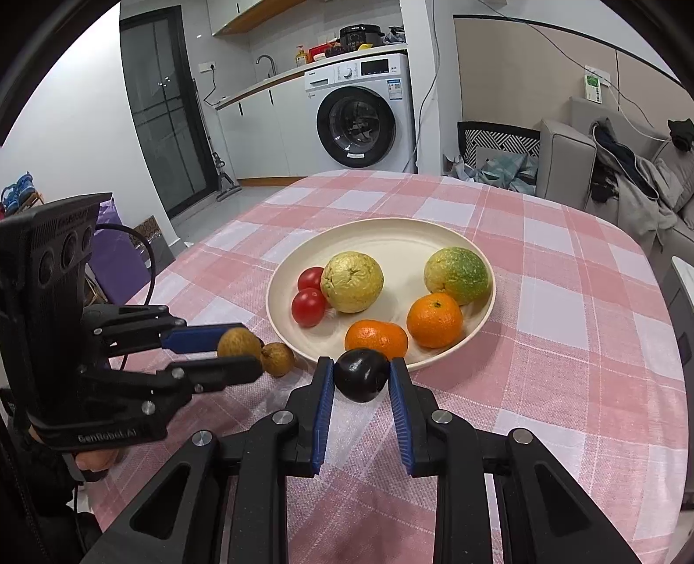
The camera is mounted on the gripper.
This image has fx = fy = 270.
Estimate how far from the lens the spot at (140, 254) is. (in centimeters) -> Close to 118.4 cm.
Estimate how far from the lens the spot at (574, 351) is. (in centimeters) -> Close to 15.4 cm.
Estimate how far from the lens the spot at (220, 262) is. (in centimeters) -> Close to 35.0 cm.
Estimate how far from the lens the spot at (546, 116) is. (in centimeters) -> Close to 103.5 cm.
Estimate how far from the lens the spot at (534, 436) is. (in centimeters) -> Close to 5.7 cm.
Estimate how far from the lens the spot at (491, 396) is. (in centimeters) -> Close to 14.9 cm.
